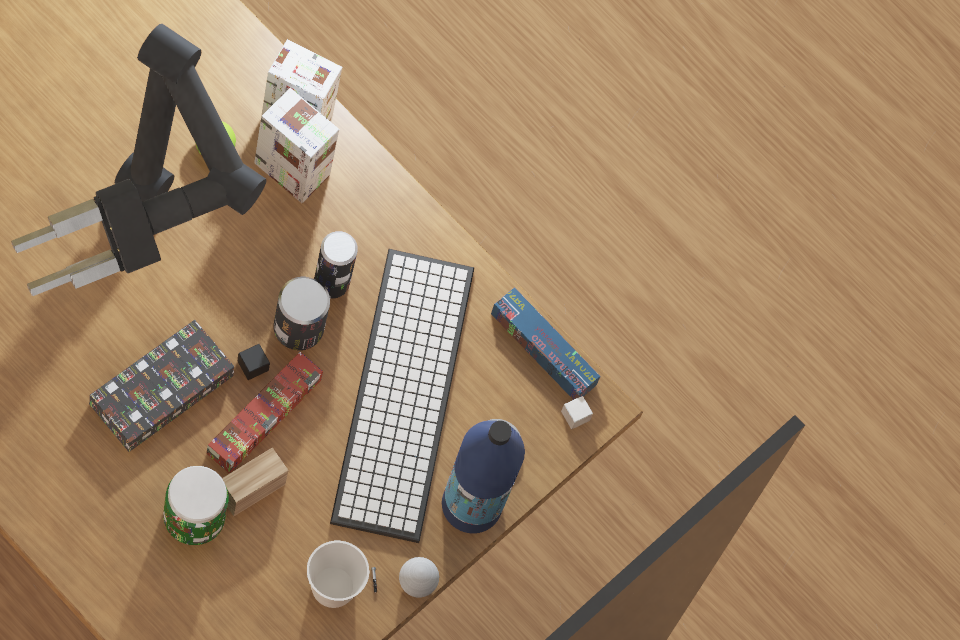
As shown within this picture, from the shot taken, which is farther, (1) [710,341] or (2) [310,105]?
(1) [710,341]

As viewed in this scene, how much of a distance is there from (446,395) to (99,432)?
19.77 inches

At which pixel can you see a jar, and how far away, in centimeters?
(195, 505), 446.4 centimeters

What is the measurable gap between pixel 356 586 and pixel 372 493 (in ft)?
0.471

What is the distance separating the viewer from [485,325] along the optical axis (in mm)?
4735

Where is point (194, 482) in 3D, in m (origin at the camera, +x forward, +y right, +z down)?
(4.476, -0.396, 0.226)

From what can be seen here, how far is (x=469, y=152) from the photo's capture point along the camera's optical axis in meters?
5.682

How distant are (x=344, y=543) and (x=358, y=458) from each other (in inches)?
6.38

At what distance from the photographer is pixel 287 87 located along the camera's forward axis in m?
4.679

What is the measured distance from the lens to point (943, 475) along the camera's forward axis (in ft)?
18.268

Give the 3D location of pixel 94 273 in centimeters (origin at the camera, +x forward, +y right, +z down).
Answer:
(434.7, -52.0, -6.3)

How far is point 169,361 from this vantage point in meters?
4.608

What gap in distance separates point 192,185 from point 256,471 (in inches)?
17.35

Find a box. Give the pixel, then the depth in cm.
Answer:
(264, 412), 460.0 cm

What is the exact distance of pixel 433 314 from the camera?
471.6 cm

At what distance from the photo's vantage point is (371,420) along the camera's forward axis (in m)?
4.642

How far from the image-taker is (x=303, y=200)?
476.3cm

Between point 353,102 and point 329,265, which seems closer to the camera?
point 329,265
